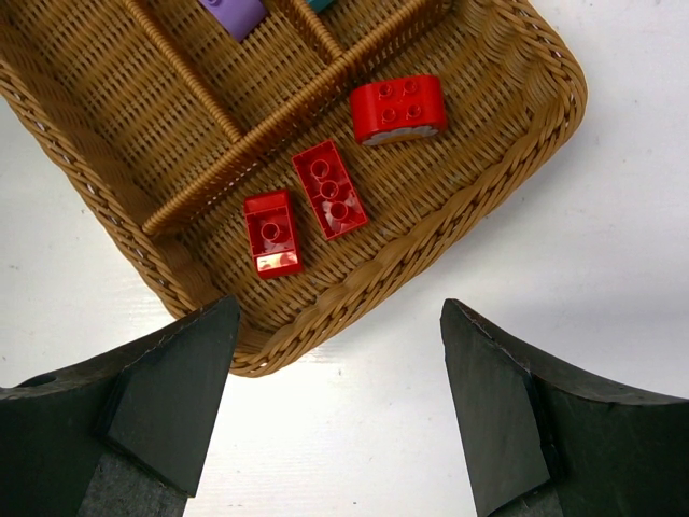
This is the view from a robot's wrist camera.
Prompt: I need the width of the red lego at (395, 110).
Response: 4.1 cm

Prompt: what length is the red lego at (395, 110)
Response: 5.9 cm

Prompt: Can you tell how far the wicker tray is from the camera?
Response: 32.3 cm

Prompt: How far away does the purple brick sit from the point where this was shot?
Response: 29.8 cm

